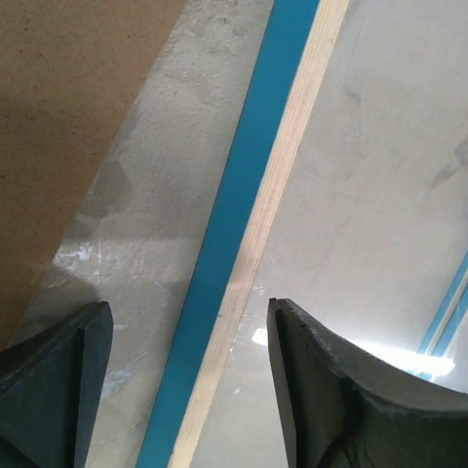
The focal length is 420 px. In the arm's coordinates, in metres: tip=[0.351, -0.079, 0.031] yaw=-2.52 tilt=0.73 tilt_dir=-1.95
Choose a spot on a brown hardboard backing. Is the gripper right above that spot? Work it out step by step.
Brown hardboard backing: pixel (28, 68)
Spot straight below the gripper: (159, 283)
Error right in the picture ~ -0.037 m
Error up in the picture ~ 0.079 m
Picture right, in the arm's axes = (cos(yaw), sin(yaw)) = (cos(-2.52), sin(-2.52)) = (-0.813, -0.582)
Picture up, in the arm's axes = (-sin(yaw), cos(yaw)) = (0.582, -0.813)
Move = error right * picture right + error up * picture up = -0.037 * (-0.813, -0.582) + 0.079 * (0.582, -0.813) = (0.076, -0.043) m
New position = tip + move = (0.351, -0.079) + (0.076, -0.043) = (0.427, -0.122) m
Distance to move = sqrt(0.076**2 + (-0.043)**2) = 0.087 m
Lined up (within 0.02 m)? 0.087 >= 0.02, so no
